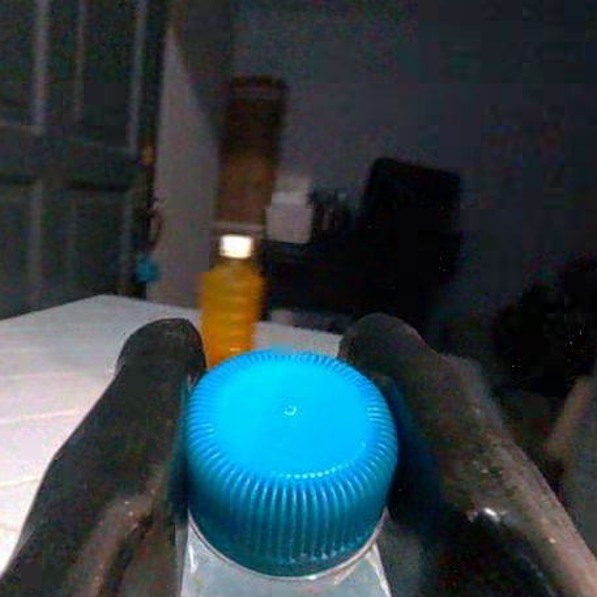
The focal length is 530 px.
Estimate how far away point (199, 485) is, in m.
0.068
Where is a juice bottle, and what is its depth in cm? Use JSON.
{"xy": [234, 284], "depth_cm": 53.8}
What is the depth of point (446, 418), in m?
0.065
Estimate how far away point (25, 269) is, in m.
0.913
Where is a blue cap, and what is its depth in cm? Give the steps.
Position in the image: (291, 444)
Endpoints: (291, 353), (291, 575)
Span in pixels = 575 - 353 = 222 px
Real span ~ 3.1 cm
Distance = focal length * real span / span in pixels = 530 * 3.1 / 222 = 7.4 cm
